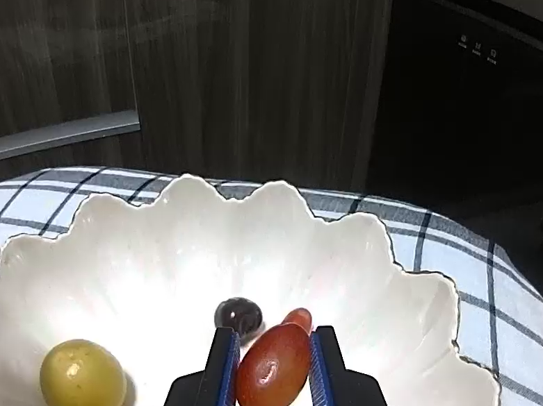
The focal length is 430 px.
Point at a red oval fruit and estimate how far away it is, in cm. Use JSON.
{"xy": [272, 370], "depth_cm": 10.9}
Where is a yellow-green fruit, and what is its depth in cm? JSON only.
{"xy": [83, 383], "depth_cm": 19.1}
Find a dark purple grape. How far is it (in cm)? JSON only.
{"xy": [238, 314], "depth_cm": 24.9}
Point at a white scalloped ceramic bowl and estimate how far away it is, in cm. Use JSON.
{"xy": [137, 280], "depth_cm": 27.4}
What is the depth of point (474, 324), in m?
0.269
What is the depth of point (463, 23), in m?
0.465
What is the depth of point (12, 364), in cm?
21.0
